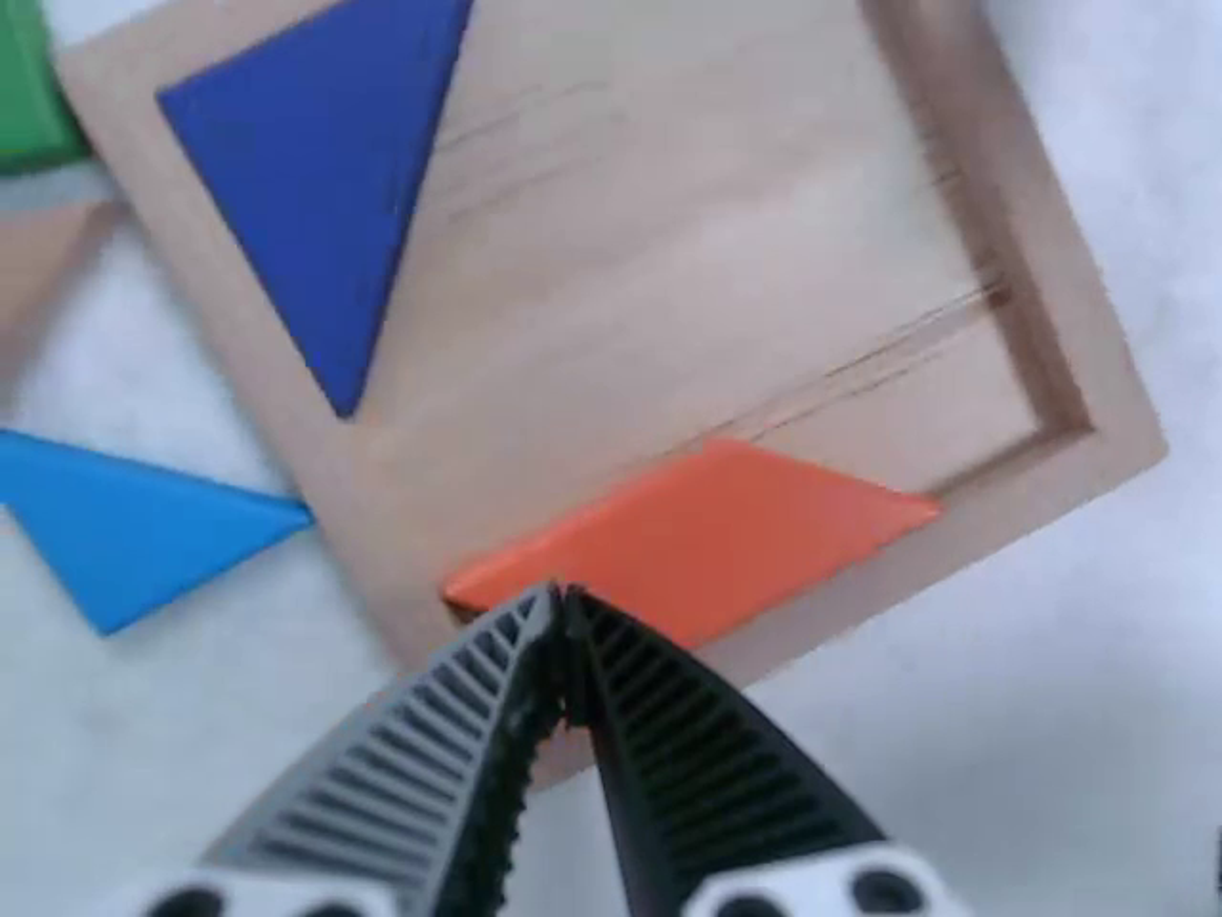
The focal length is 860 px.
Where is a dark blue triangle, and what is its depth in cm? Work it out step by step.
Position in the image: (327, 172)
Endpoints: (179, 144), (412, 210)
Size in the image = sqrt((412 - 179)^2 + (210 - 144)^2) = 242 px
Real size: about 3.2 cm
Distance from the camera = focal length * real size / size in the image = 860 * 3.2 / 242 = 11.4 cm
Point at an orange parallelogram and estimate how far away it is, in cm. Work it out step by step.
Position in the image: (697, 545)
Endpoints: (649, 471), (732, 630)
Size in the image = sqrt((732 - 649)^2 + (630 - 471)^2) = 179 px
Real size: about 2.7 cm
Distance from the camera = focal length * real size / size in the image = 860 * 2.7 / 179 = 13.0 cm
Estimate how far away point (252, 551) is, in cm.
12.2
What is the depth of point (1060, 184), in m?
0.126
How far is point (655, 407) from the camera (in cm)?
12.9
